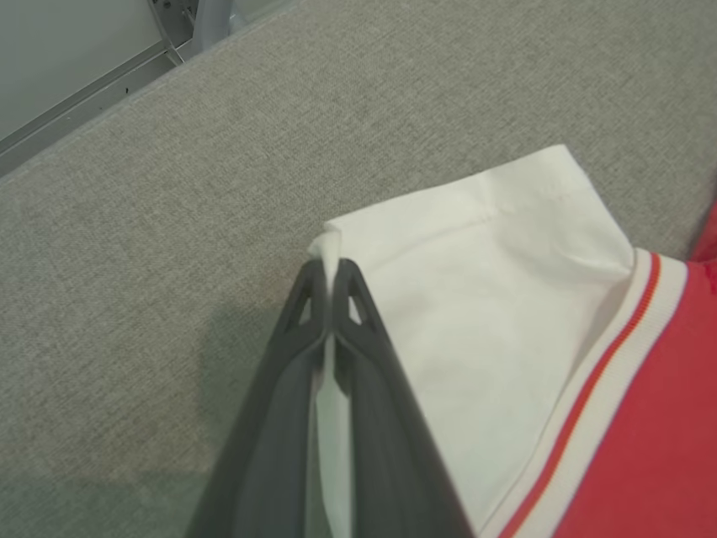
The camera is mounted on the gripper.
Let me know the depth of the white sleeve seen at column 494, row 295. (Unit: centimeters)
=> 15.7 cm
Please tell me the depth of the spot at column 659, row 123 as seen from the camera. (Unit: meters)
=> 0.191 m
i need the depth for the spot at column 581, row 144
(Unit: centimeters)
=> 18.1 cm
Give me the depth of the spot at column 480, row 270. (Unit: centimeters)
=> 15.9 cm
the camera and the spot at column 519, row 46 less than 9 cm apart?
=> No
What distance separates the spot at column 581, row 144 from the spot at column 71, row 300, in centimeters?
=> 21.2 cm
